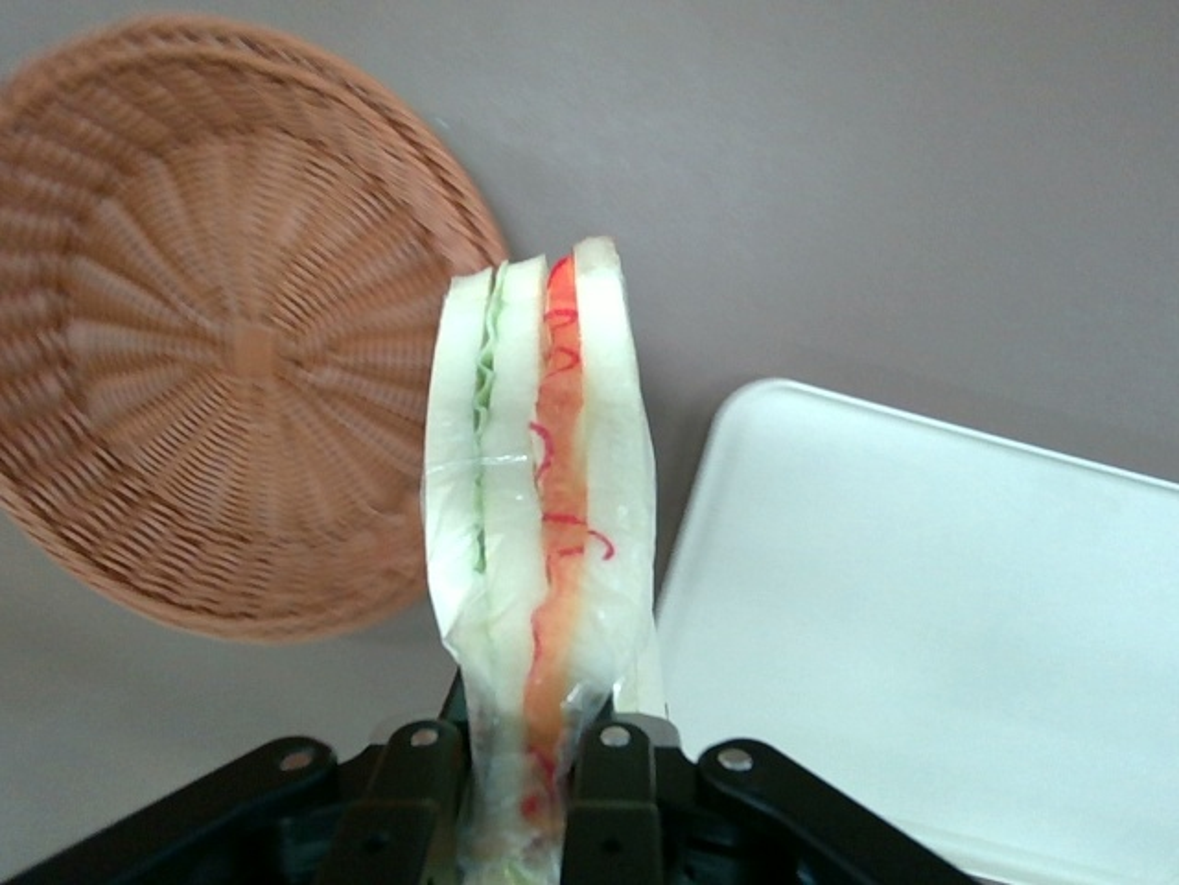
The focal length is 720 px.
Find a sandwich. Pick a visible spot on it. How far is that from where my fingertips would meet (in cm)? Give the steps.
Where the fingertips would meet: at (541, 681), depth: about 16.3 cm
Sandwich: at (538, 535), depth: about 13.7 cm
Ahead = object depth - fingertip depth = 13.7 - 16.3 = -2.6 cm
Right of the fingertips: about 0.1 cm
Down from the fingertips: about -3.6 cm
Total distance = sqrt(ahead^2 + right^2 + down^2) = sqrt((-2.6)^2 + 0.1^2 + (-3.6)^2) = 4.4 cm
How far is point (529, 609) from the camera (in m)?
0.131
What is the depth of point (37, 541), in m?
0.366
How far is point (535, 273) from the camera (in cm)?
16.7
